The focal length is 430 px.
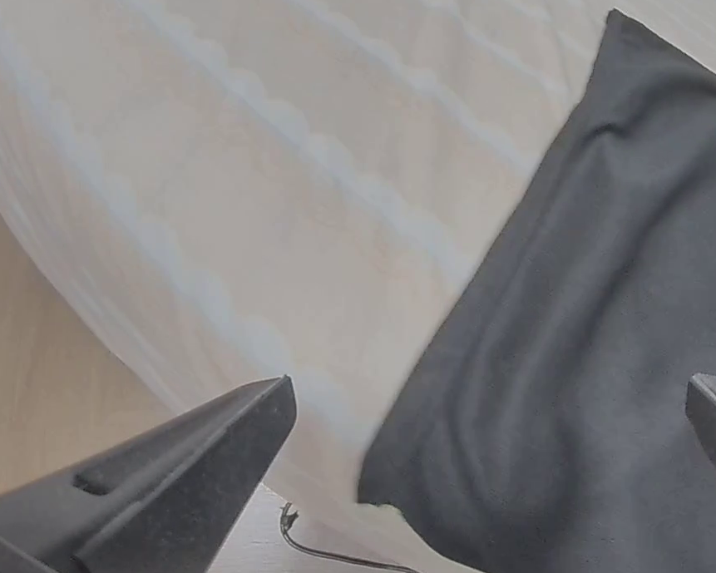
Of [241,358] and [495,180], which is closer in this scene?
[241,358]

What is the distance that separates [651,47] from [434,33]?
20.1 cm

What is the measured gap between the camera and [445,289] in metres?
0.17

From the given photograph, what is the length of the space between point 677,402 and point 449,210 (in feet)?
0.42

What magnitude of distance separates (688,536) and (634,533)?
0.082 feet

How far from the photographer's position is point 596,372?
5.98 inches

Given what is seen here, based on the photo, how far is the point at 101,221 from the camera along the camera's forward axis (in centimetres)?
17.8

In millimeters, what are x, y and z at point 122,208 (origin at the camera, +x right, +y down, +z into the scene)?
(-97, -27, 171)

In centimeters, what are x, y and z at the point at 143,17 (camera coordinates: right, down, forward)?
(-12.4, -13.3, 19.9)

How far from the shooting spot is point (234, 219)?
16.8 cm

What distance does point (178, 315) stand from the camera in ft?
0.57

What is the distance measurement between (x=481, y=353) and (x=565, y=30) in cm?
27.5

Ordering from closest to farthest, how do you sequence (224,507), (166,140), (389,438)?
(224,507)
(389,438)
(166,140)

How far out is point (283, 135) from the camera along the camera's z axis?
18.3 cm

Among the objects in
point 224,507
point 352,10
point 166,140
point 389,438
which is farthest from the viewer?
point 352,10

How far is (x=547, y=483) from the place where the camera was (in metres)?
0.14

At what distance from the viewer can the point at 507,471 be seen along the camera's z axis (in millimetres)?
143

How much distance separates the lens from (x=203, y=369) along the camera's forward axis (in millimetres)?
182

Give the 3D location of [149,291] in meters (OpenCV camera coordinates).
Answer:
(-0.085, 0.005, 0.177)

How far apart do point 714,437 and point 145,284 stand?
192mm

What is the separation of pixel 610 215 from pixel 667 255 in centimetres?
3.6

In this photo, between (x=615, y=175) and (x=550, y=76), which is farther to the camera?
(x=550, y=76)

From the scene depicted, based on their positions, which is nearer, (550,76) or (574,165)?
(574,165)
